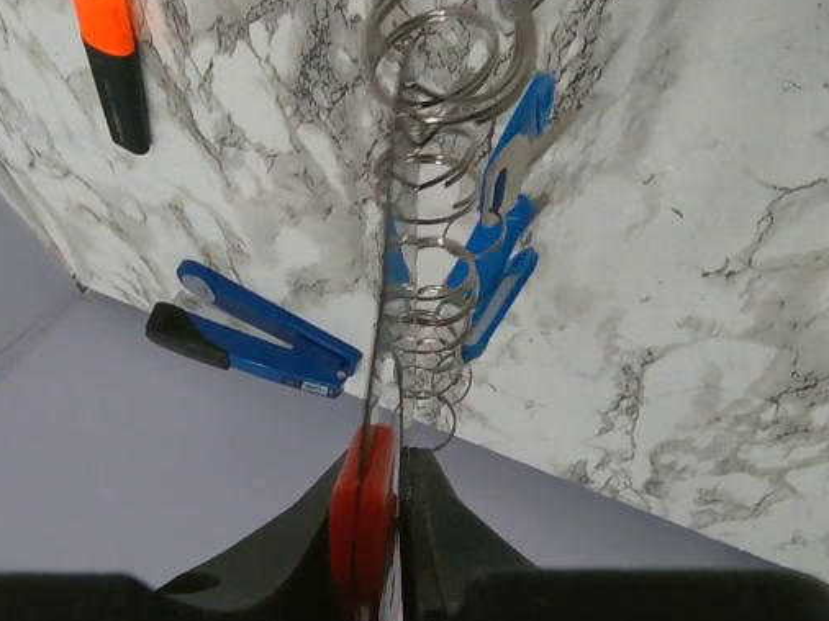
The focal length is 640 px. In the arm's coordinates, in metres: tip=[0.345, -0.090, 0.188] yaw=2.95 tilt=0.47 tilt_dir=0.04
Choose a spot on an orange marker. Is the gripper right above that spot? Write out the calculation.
Orange marker: at (108, 17)
Where the gripper would land: (597, 81)
Gap right in the image: about -0.224 m
Gap up in the image: about -0.019 m (measured in the arm's xy plane; from this camera angle, the point appears above the landing spot)
Image right, in the arm's axes = (cos(yaw), sin(yaw)) = (cos(2.95), sin(2.95)) = (-0.982, 0.190)
Image up, in the arm's axes = (-sin(yaw), cos(yaw)) = (-0.190, -0.982)
Move = gap right * image right + gap up * image up = -0.224 * (-0.982, 0.190) + (-0.019) * (-0.190, -0.982) = (0.224, -0.024) m
Target = tip + move = (0.345, -0.090) + (0.224, -0.024) = (0.569, -0.114) m
Length of the move = sqrt(0.224^2 + (-0.024)^2) = 0.225 m
Lined up (within 0.02 m)? 0.225 >= 0.02, so no
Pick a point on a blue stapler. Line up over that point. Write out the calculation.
Blue stapler: at (313, 361)
Where the gripper would land: (597, 81)
Gap right in the image: about -0.146 m
Gap up in the image: about -0.245 m
Image right, in the arm's axes = (cos(yaw), sin(yaw)) = (cos(2.95), sin(2.95)) = (-0.982, 0.190)
Image up, in the arm's axes = (-sin(yaw), cos(yaw)) = (-0.190, -0.982)
Move = gap right * image right + gap up * image up = -0.146 * (-0.982, 0.190) + (-0.245) * (-0.190, -0.982) = (0.190, 0.213) m
Target = tip + move = (0.345, -0.090) + (0.190, 0.213) = (0.535, 0.123) m
Length of the move = sqrt(0.190^2 + 0.213^2) = 0.285 m
Already lined up (within 0.02 m)? 0.285 >= 0.02, so no
